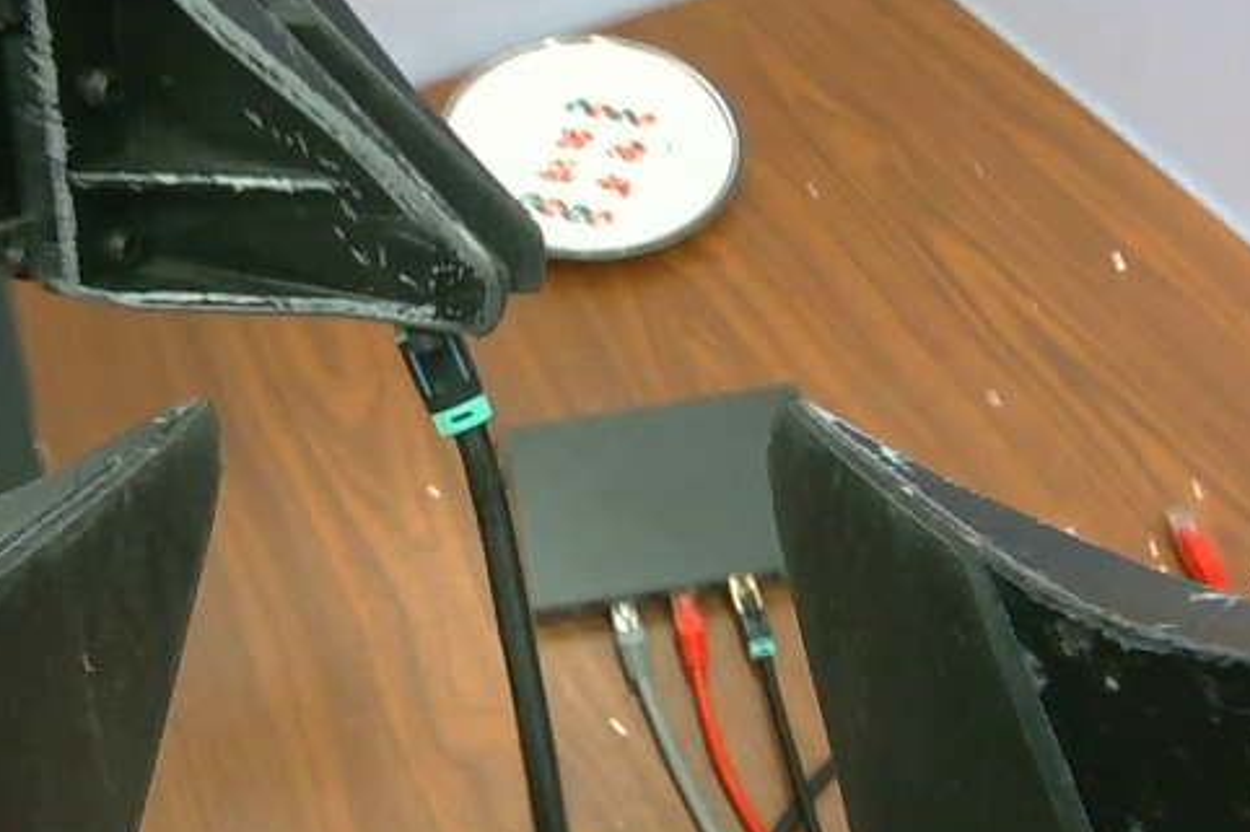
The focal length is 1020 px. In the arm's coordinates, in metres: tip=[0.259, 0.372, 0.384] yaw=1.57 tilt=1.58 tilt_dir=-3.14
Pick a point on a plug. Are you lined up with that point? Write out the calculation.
Plug: at (455, 390)
Going straight down, the gripper lands at: (511, 600)
Gap right in the picture ~ -0.008 m
Gap up in the picture ~ 0.028 m
Picture right, in the arm's axes = (cos(yaw), sin(yaw)) = (cos(1.57), sin(1.57)) = (0.001, 1.000)
Picture up, in the arm's axes = (-sin(yaw), cos(yaw)) = (-1.000, 0.001)
Move = gap right * picture right + gap up * picture up = -0.008 * (0.001, 1.000) + 0.028 * (-1.000, 0.001) = (-0.028, -0.008) m
New position = tip + move = (0.259, 0.372) + (-0.028, -0.008) = (0.231, 0.364) m
Length of the move = sqrt((-0.028)**2 + (-0.008)**2) = 0.029 m
Lined up (within 0.02 m)? 0.029 >= 0.02, so no
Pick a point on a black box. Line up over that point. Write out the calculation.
Black box: at (647, 470)
Going straight down, the gripper lands at: (511, 600)
Gap right in the picture ~ 0.056 m
Gap up in the picture ~ 0.185 m
Picture right, in the arm's axes = (cos(yaw), sin(yaw)) = (cos(1.57), sin(1.57)) = (0.001, 1.000)
Picture up, in the arm's axes = (-sin(yaw), cos(yaw)) = (-1.000, 0.001)
Move = gap right * picture right + gap up * picture up = 0.056 * (0.001, 1.000) + 0.185 * (-1.000, 0.001) = (-0.185, 0.056) m
New position = tip + move = (0.259, 0.372) + (-0.185, 0.056) = (0.074, 0.428) m
Length of the move = sqrt((-0.185)**2 + 0.056**2) = 0.193 m
Lined up already (within 0.02 m)? 0.193 >= 0.02, so no
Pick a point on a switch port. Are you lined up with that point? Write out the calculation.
Switch port: at (582, 612)
Going straight down, the gripper lands at: (511, 600)
Gap right in the picture ~ 0.020 m
Gap up in the picture ~ 0.119 m
Picture right, in the arm's axes = (cos(yaw), sin(yaw)) = (cos(1.57), sin(1.57)) = (0.001, 1.000)
Picture up, in the arm's axes = (-sin(yaw), cos(yaw)) = (-1.000, 0.001)
Move = gap right * picture right + gap up * picture up = 0.020 * (0.001, 1.000) + 0.119 * (-1.000, 0.001) = (-0.119, 0.020) m
New position = tip + move = (0.259, 0.372) + (-0.119, 0.020) = (0.140, 0.392) m
Length of the move = sqrt((-0.119)**2 + 0.020**2) = 0.121 m
Lined up (within 0.02 m)? 0.121 >= 0.02, so no
